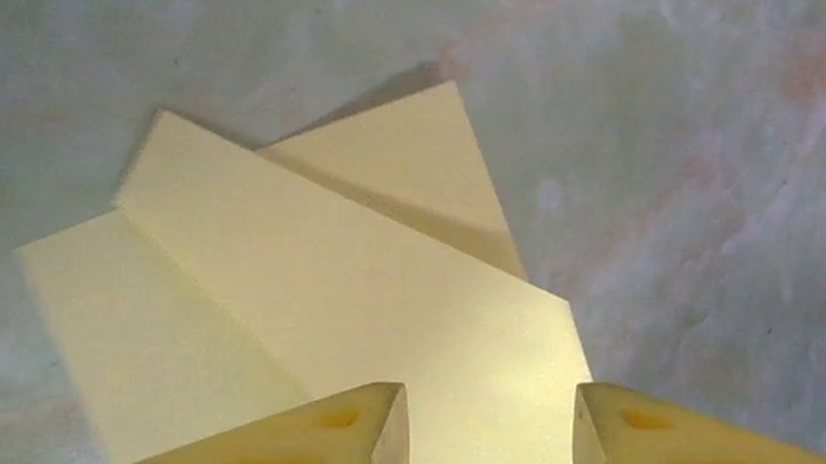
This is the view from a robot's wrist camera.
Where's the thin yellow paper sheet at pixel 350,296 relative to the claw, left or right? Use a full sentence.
The lateral correction needed for the thin yellow paper sheet at pixel 350,296 is to the left.
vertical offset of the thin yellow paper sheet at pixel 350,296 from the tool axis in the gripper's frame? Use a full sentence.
The gripper's vertical error to the thin yellow paper sheet at pixel 350,296, expressed in its own frame, is 31 millimeters down.
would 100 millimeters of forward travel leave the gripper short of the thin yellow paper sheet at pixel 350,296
No.
